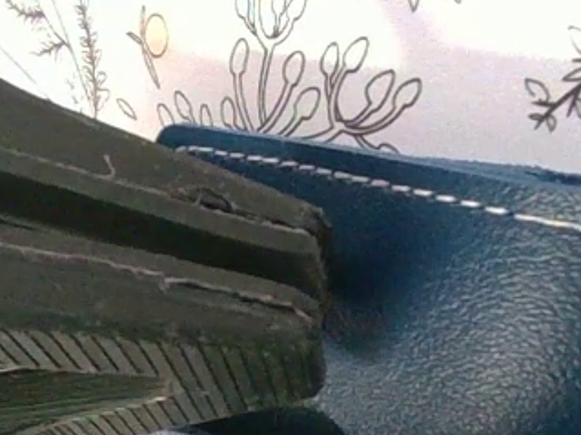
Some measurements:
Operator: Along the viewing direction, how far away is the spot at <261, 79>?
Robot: Somewhere near 0.112m.
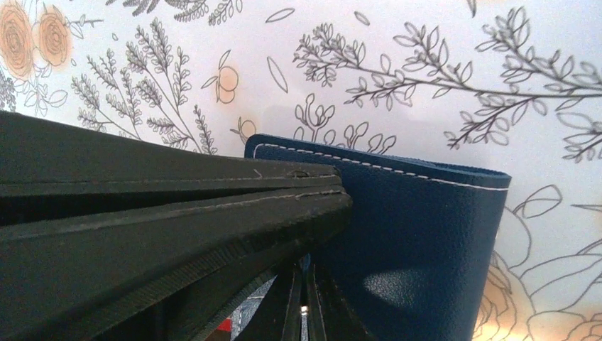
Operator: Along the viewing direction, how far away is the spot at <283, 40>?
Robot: Somewhere near 0.101m.
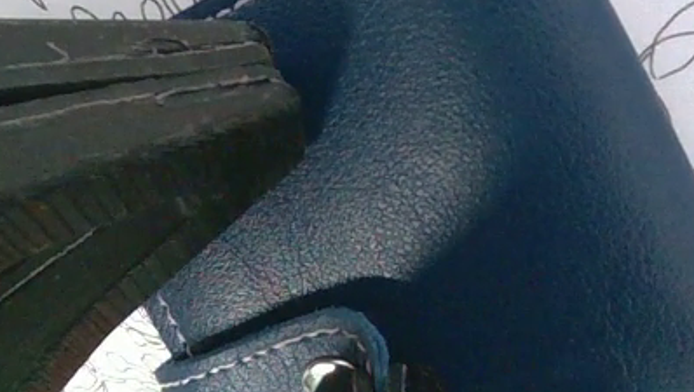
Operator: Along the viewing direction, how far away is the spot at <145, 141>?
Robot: Somewhere near 0.070m.
